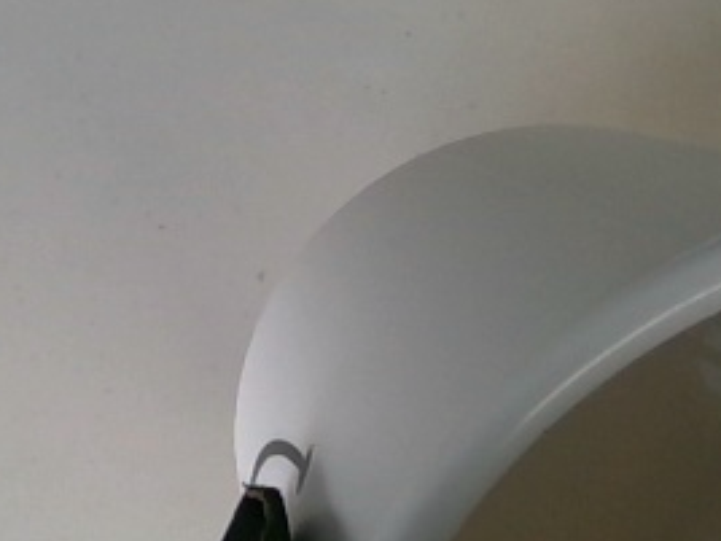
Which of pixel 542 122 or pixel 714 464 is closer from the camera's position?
pixel 714 464

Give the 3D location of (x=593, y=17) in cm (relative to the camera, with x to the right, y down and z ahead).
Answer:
(4.4, -4.9, 21.8)

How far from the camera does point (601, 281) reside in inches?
2.95

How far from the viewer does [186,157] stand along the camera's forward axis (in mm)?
203

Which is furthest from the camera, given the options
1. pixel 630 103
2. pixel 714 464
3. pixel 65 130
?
pixel 630 103

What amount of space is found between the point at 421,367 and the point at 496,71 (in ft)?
0.45

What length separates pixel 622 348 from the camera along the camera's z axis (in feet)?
0.23

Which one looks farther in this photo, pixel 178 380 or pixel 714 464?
pixel 178 380

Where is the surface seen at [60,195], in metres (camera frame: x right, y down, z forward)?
(-0.057, -0.014, 0.199)

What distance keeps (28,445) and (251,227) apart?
60 millimetres

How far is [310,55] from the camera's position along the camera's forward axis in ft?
0.68

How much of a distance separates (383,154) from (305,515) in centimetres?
12.7

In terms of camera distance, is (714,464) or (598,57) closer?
(714,464)

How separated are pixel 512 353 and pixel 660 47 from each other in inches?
6.41

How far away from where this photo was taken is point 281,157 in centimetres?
20.7

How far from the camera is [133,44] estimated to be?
20.1cm

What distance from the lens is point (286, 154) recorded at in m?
0.21

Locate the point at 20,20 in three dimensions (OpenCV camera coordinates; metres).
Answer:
(-0.064, -0.047, 0.197)

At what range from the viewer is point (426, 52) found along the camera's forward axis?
0.21 meters

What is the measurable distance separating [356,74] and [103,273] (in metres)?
0.06

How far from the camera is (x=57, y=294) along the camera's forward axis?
20.0 centimetres

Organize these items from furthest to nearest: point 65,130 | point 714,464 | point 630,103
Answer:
point 630,103 → point 65,130 → point 714,464
